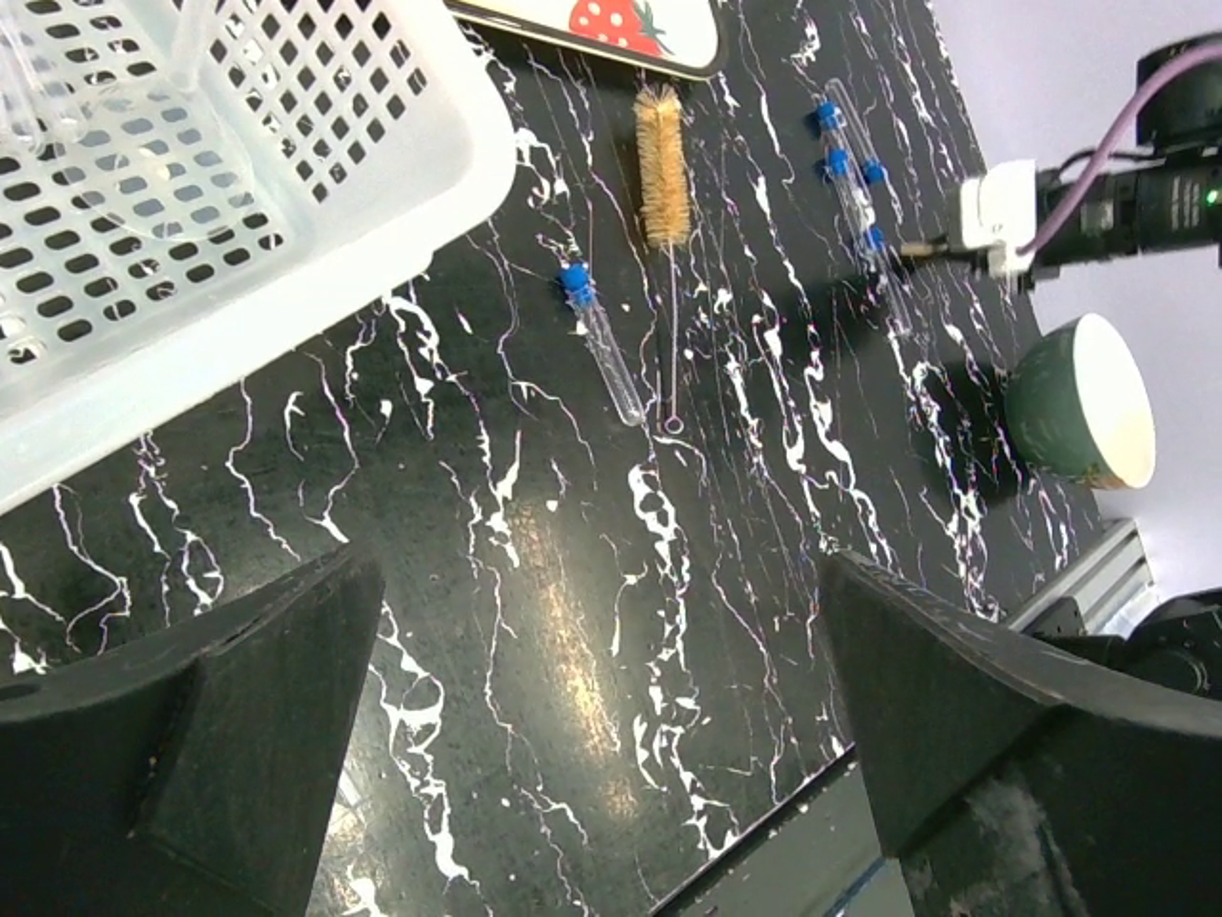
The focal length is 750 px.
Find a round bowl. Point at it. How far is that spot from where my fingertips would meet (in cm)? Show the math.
Where the fingertips would meet: pixel (604, 562), depth ≈ 14.9 cm
Round bowl: pixel (1081, 398), depth ≈ 58.7 cm
Forward = object depth - fingertip depth = 58.7 - 14.9 = 43.8 cm
Right of the fingertips ≈ 37.4 cm
Down from the fingertips ≈ -7.3 cm
Straight-line distance = √(forward² + right² + down²) = √(43.8² + 37.4² + (-7.3)²) = 58.1 cm
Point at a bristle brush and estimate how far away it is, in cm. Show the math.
Location: (661, 144)
Edge pixels: (657, 91), (681, 428)
Size in pixels = √((681 - 657)² + (428 - 91)²) = 338 px
True size ≈ 20.1 cm
Depth = focal length × true size / size in pixels = 750 × 20.1 / 338 = 44.6 cm
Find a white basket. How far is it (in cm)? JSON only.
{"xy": [382, 172], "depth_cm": 27.6}
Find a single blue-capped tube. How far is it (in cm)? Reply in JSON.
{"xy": [608, 354], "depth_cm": 39.9}
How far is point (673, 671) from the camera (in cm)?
38.2
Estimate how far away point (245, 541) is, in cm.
27.5
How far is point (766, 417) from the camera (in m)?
0.466
